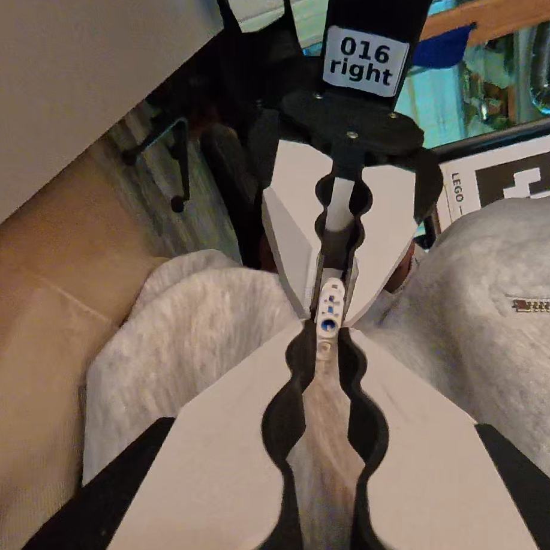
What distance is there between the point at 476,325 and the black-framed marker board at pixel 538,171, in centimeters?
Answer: 67.1
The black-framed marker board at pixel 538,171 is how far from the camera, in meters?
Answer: 0.740
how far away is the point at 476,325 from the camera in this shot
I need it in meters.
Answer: 0.180
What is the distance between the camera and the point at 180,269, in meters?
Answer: 0.227
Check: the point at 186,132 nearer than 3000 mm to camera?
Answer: yes
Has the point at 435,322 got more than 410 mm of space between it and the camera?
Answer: no
